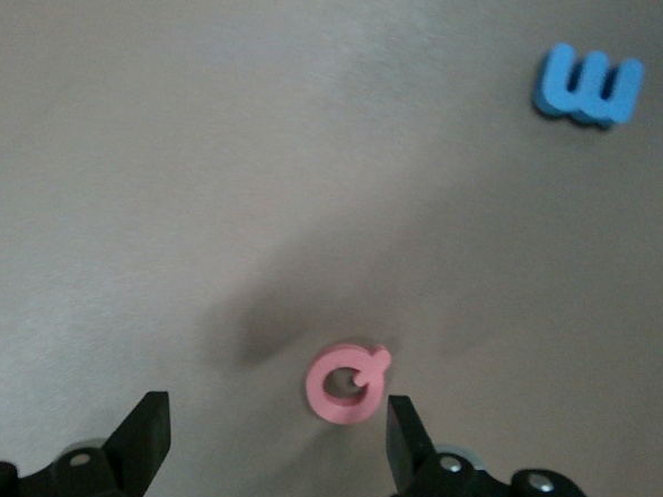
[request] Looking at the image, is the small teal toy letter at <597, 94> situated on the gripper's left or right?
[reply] For alignment with the small teal toy letter at <597, 94>, the direction of travel is right.
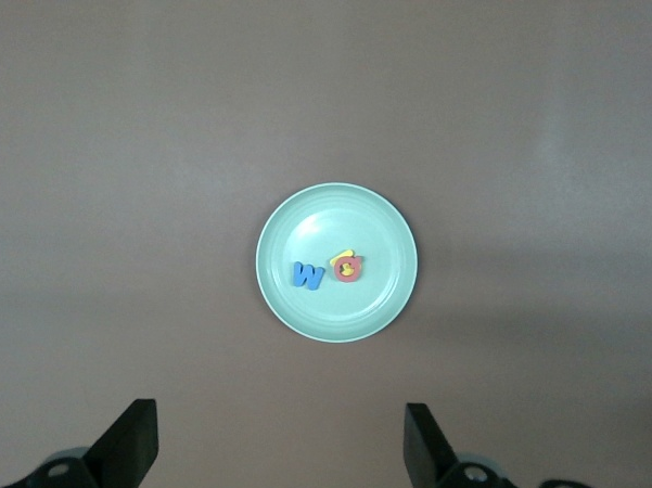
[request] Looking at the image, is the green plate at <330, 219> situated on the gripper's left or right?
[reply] For alignment with the green plate at <330, 219>, the direction of travel is right.
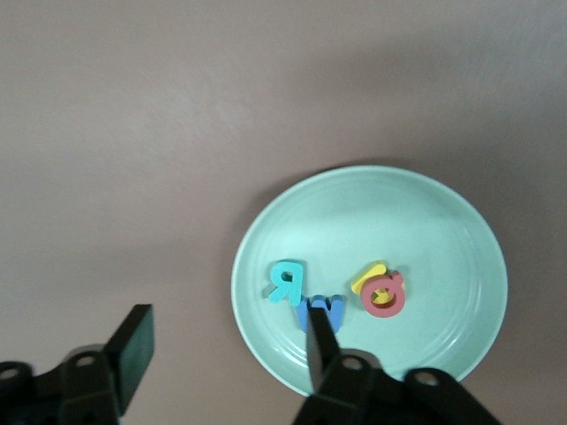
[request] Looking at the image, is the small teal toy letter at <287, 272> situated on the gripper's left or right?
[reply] For alignment with the small teal toy letter at <287, 272>, the direction of travel is right.
